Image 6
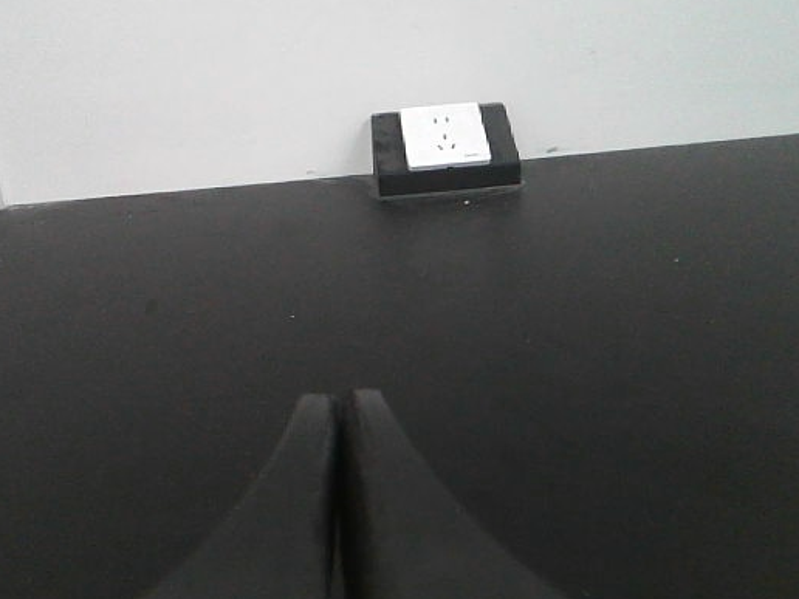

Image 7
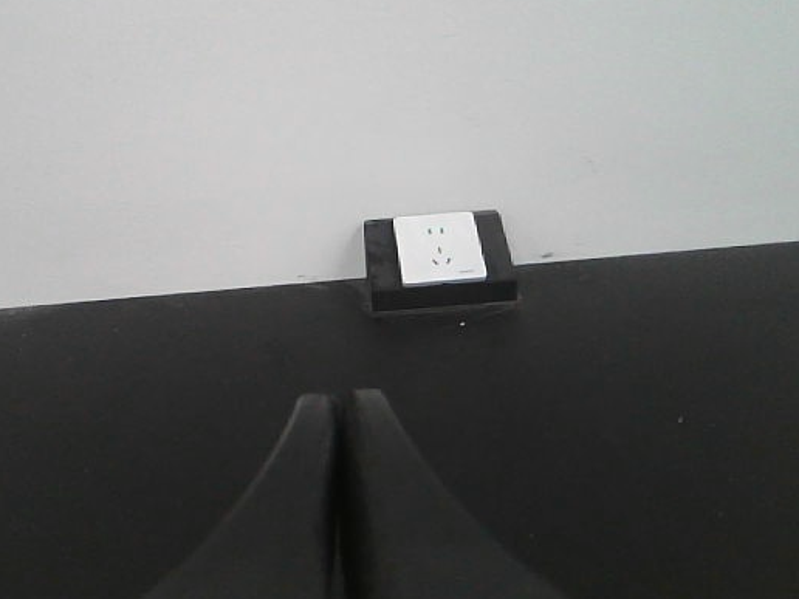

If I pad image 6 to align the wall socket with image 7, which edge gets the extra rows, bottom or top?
top
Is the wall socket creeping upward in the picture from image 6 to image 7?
no
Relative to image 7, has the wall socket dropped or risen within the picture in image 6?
risen
